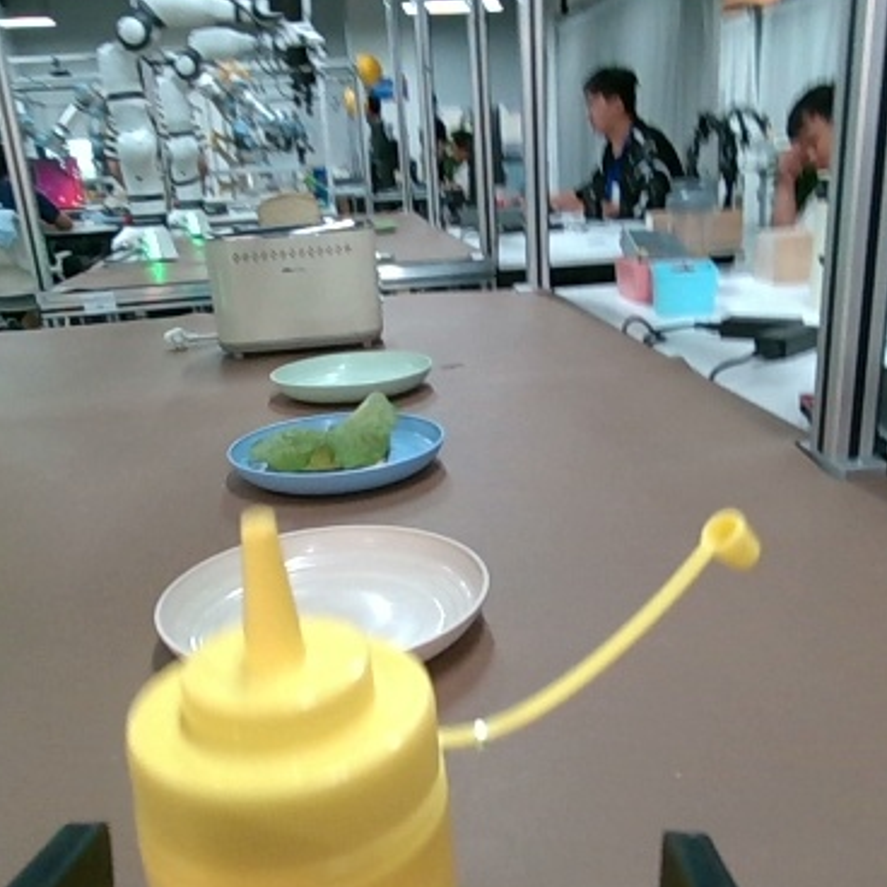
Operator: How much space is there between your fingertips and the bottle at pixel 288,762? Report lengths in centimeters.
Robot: 2.6 cm
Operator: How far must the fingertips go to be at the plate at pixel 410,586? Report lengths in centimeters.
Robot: 43.4 cm
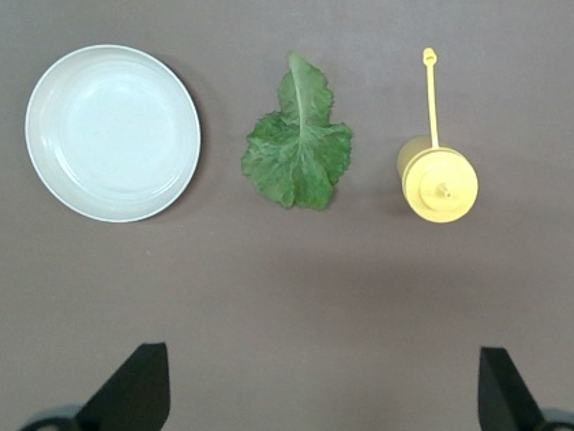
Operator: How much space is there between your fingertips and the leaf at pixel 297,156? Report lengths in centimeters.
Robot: 44.6 cm
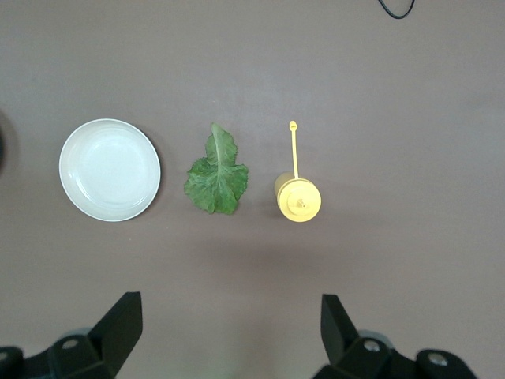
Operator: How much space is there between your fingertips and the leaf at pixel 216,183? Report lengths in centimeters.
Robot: 44.6 cm
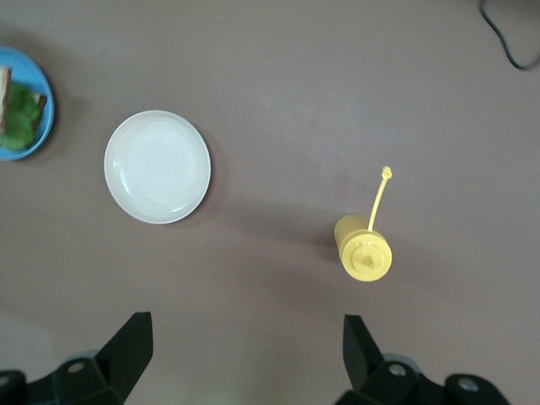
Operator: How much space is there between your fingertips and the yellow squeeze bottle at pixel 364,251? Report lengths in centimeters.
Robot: 26.5 cm
